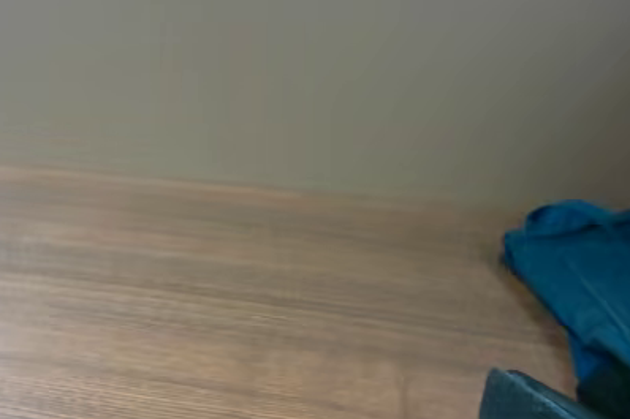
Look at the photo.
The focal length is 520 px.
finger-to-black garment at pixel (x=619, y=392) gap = 33.3 cm
